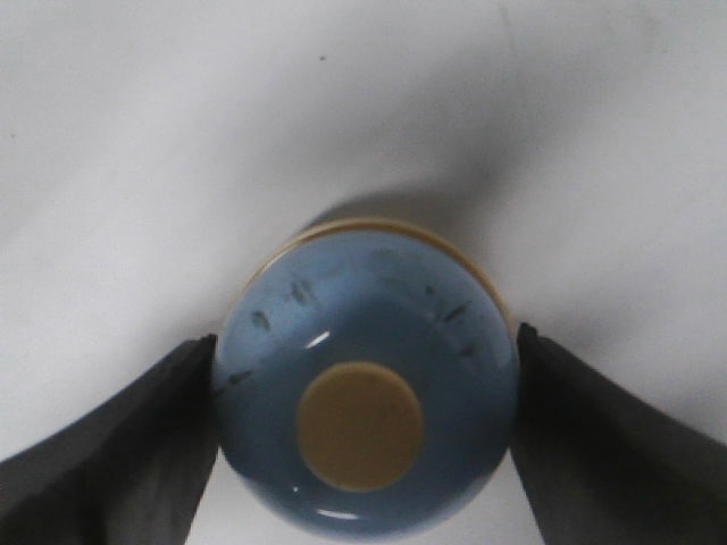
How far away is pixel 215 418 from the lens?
101mm

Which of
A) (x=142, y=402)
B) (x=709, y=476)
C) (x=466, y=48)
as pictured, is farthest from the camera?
(x=466, y=48)

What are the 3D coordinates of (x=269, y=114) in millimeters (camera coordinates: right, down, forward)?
(-23, -32, 135)

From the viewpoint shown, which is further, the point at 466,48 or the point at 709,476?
the point at 466,48

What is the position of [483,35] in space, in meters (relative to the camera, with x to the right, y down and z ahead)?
(0.028, -0.051, 0.134)

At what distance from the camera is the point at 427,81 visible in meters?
0.134

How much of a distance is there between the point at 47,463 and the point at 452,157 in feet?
0.334

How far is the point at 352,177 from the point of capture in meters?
0.136

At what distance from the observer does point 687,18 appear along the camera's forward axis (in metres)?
0.133

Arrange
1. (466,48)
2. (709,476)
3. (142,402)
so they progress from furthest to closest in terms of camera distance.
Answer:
(466,48) > (142,402) > (709,476)

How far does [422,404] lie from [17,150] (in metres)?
0.115

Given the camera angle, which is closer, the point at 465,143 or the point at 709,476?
the point at 709,476

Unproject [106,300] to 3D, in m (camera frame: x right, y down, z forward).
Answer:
(-0.063, 0.013, 0.138)

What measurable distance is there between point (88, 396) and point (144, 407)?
6.5cm

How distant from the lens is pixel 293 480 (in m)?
0.092

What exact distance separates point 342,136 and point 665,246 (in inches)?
3.24

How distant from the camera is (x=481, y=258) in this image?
0.136 metres

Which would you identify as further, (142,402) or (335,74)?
(335,74)

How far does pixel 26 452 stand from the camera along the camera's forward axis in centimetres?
7.2

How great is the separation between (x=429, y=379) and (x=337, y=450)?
1.8cm

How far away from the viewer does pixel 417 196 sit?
0.445 ft

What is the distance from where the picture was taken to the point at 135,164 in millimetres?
136

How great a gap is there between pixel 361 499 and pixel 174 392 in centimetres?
3.5
